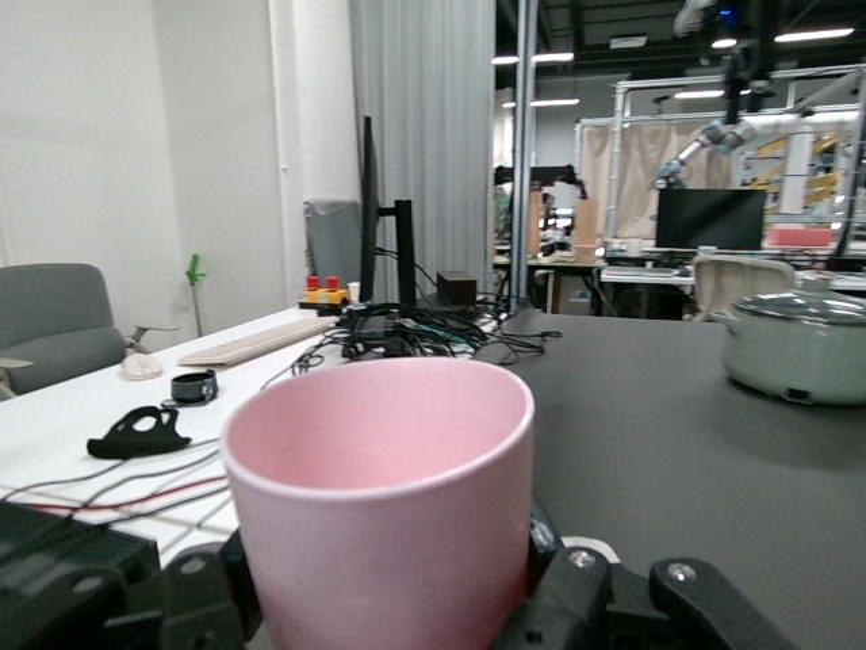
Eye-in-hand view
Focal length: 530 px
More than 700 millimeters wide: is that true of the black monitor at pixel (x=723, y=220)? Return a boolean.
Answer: False
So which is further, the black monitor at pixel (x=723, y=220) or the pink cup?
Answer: The black monitor
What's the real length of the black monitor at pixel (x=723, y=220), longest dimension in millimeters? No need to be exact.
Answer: 553 millimeters
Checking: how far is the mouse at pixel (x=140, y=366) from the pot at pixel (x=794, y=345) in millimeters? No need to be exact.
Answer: 1159 millimeters
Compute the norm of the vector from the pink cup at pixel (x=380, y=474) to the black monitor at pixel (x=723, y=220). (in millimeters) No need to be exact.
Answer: 3131 millimeters
